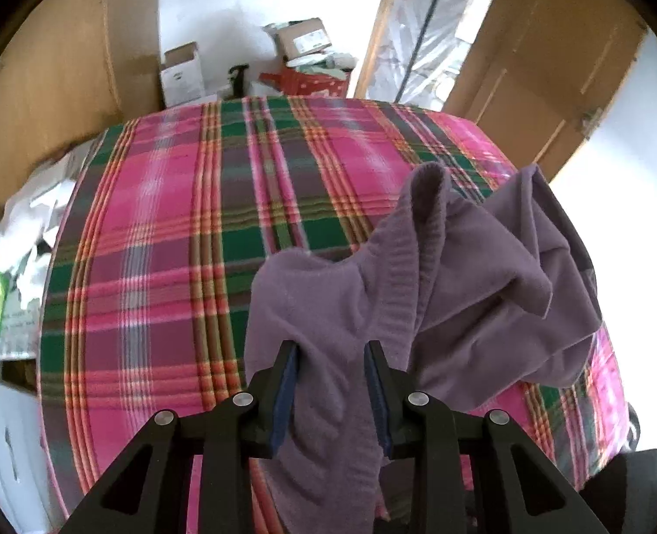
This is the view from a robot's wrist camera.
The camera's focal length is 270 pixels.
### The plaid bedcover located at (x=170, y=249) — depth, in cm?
21.3 cm

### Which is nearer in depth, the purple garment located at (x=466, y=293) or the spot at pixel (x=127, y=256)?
The purple garment located at (x=466, y=293)

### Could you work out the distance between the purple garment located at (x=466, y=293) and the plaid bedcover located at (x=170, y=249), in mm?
241 mm

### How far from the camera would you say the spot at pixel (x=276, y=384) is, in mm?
84 mm

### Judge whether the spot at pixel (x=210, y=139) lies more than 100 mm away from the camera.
Yes

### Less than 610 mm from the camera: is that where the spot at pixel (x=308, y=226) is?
Yes

